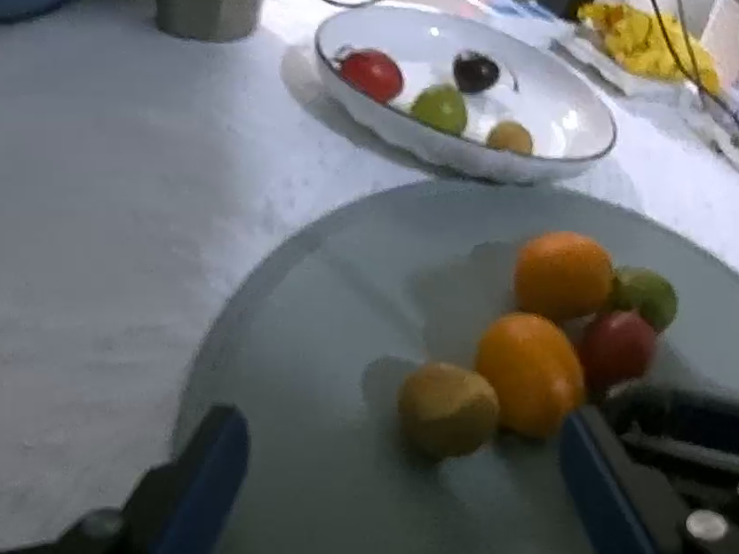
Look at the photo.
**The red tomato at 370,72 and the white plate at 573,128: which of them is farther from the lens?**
the white plate

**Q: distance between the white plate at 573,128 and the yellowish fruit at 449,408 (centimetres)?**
23cm

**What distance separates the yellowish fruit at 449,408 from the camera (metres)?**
0.14m

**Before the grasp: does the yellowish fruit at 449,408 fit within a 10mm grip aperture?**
no

